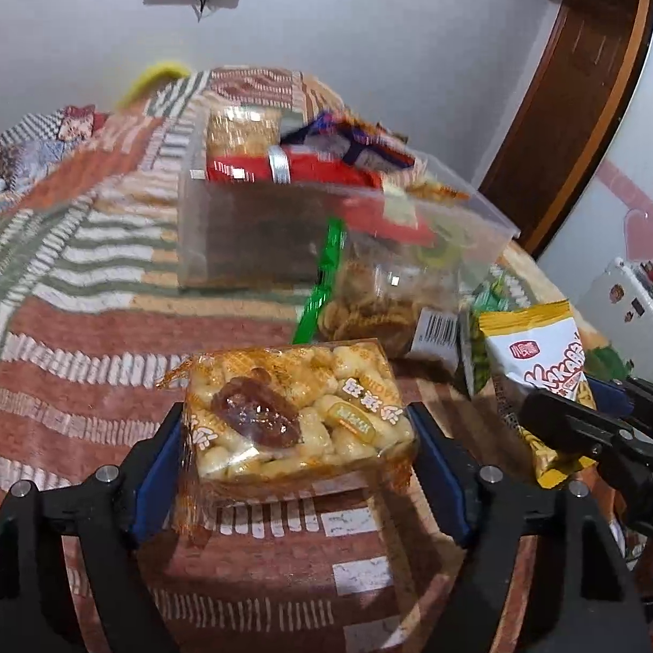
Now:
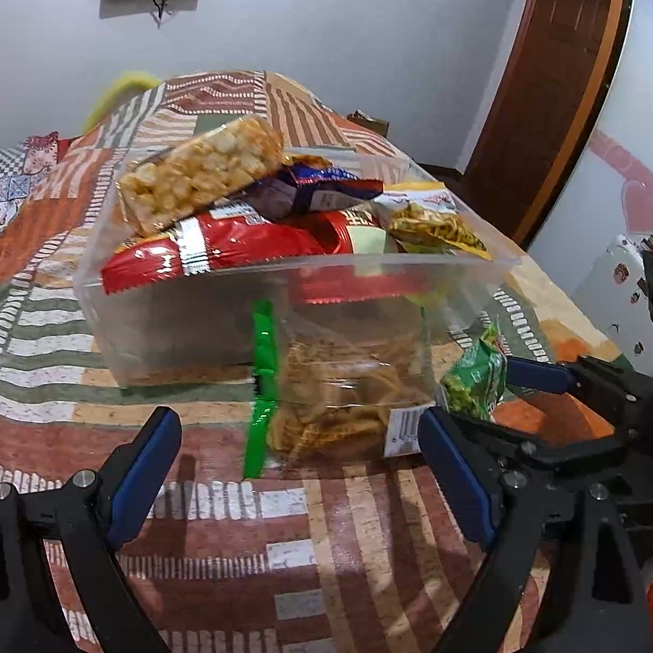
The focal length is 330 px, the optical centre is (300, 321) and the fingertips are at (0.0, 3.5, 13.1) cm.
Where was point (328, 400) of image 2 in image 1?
[375, 292]
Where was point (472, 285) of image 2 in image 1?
[475, 258]
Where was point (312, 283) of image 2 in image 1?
[360, 215]
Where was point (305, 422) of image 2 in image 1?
[353, 308]
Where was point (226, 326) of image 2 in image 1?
[283, 243]
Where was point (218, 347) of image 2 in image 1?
[274, 259]
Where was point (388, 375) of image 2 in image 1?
[418, 284]
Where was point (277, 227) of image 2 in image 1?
[338, 167]
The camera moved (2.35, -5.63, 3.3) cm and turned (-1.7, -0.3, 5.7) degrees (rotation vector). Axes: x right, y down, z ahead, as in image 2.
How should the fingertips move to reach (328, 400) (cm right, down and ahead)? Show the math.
Same point in image 1: (375, 292)
Lens distortion: small
Without the rotation = (375, 292) rotated by (1.7, 0.3, -5.7) degrees = (373, 275)
Shift in y = 275 - 400 = -125 px
Pixels from centre = 275 - 321 = -46 px
Depth = (focal length × move down - pixels from centre × move ahead) / shift = (330 × (-5.63) - (-46) × 3.3) / (-125) = (-1857.9 - (-151.8)) / (-125) = -1706.1 / (-125) = 13.6 cm
Right of the camera = (x - centre x) × depth / focal length = (328 - 300) × 13.6 / 330 = 1.2 cm
Down from the camera = (y - centre y) × depth / focal length = (400 - 321) × 13.6 / 330 = 3.3 cm
From the fingertips = (right, down, depth) - fingertips = (1.2, 3.3, 13.6) - (0.0, 3.5, 13.1) = (1.2, -0.2, 0.5) cm
Would closing now pinch that exact spot? maybe
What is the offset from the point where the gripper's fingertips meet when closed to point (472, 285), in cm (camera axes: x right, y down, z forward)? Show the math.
Same point in image 1: (475, 258)
Lens distortion: too large to triangulate
Depth by eye ≈ 18.9 cm
Right of the camera ≈ 10.9 cm
Down from the camera ≈ -2.3 cm
From the fingertips = (right, down, depth) - fingertips = (10.9, -2.3, 18.9) - (0.0, 3.5, 13.1) = (10.9, -5.8, 5.8) cm
Would closing now pinch that exact spot? no
